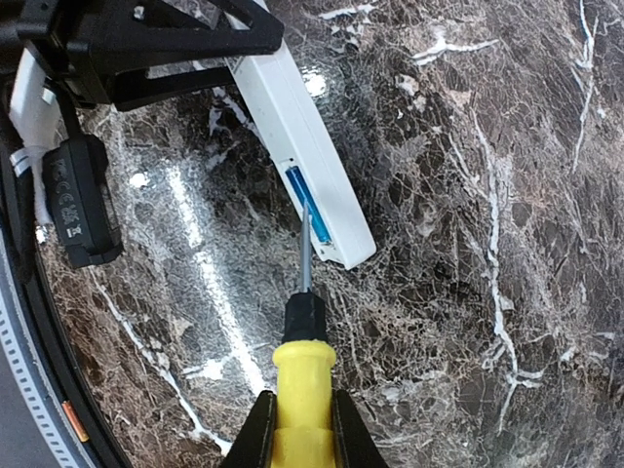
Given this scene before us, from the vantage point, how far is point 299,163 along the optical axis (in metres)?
0.15

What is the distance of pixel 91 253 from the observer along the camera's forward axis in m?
0.12

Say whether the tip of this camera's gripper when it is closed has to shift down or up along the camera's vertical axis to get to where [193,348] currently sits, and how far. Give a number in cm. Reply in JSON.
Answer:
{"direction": "down", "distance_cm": 2.8}

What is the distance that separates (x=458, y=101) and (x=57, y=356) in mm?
388

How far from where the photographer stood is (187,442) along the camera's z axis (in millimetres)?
222

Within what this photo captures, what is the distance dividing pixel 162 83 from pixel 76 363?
24.7 centimetres

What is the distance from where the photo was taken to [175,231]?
8.55 inches

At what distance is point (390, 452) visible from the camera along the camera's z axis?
0.20 meters

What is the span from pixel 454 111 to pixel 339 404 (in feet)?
0.61

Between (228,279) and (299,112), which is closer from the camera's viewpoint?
(299,112)

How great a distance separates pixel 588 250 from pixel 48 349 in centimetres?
45.9

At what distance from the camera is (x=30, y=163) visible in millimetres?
95

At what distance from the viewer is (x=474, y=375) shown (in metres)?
0.19

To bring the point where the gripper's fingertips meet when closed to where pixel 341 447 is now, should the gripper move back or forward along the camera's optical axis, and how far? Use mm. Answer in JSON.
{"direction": "back", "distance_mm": 28}

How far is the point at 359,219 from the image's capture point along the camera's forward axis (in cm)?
15.9

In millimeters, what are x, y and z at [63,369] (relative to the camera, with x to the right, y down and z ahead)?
(-221, 124, 238)

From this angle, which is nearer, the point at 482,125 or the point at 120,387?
the point at 482,125

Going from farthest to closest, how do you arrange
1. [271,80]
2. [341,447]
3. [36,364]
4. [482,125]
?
[36,364] > [482,125] > [271,80] > [341,447]

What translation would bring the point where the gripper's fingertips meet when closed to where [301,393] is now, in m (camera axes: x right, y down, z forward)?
(-0.001, -0.011, -0.013)

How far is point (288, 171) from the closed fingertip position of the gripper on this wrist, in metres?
0.11

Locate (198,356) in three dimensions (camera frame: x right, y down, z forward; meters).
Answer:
(-0.073, 0.085, 0.217)

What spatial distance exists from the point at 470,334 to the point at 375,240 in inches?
3.52

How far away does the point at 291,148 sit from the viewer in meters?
0.15

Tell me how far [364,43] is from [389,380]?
0.22 m

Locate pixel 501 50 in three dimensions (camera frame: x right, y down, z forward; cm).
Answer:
(14.1, -13.1, 18.3)

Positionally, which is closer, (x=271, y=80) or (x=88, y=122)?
(x=271, y=80)

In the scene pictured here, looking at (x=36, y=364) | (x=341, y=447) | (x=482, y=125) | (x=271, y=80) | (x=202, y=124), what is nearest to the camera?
(x=341, y=447)
